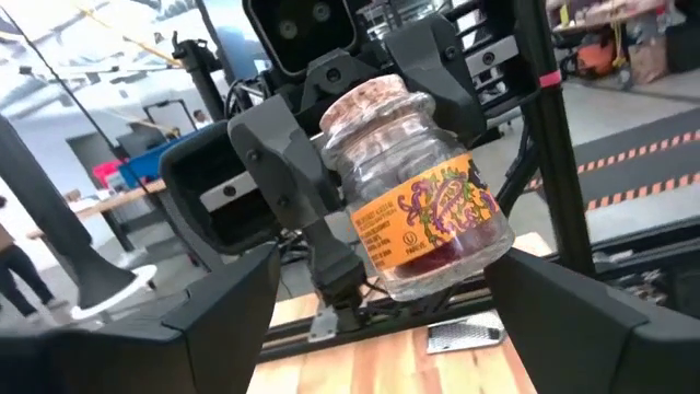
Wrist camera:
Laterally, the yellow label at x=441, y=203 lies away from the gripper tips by 0.5 in right.
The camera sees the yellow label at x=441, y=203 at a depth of 3.7 in.
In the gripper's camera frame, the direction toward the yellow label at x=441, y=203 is up.
